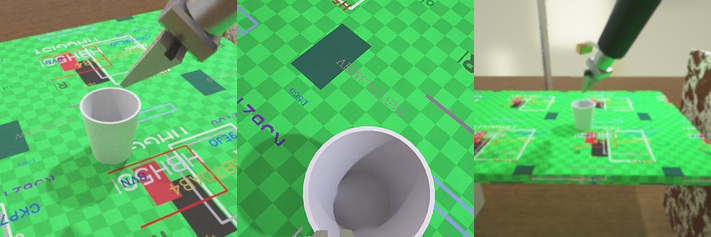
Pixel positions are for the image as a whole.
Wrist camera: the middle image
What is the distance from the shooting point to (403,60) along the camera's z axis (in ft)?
0.994

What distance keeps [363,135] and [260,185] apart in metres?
0.120

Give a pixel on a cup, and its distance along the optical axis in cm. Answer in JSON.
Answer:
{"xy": [368, 185], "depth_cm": 24.3}

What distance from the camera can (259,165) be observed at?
251 millimetres

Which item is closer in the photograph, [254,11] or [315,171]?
[315,171]

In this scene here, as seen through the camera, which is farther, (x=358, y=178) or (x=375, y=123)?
(x=375, y=123)

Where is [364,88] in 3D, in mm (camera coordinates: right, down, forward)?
(10, -32, 287)

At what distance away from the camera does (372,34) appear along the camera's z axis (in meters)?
0.316

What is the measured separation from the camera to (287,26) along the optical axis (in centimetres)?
31.5

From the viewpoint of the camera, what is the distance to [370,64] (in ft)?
0.982

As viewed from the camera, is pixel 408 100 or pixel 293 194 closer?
pixel 293 194

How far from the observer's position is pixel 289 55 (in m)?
0.299

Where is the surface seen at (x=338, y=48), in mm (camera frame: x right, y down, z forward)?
(-19, -81, 306)

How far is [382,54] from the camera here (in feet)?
1.001

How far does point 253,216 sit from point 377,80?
0.179m

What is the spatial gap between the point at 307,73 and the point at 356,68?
5.4 cm

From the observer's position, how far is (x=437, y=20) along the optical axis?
1.079ft

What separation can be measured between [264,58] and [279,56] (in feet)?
0.052
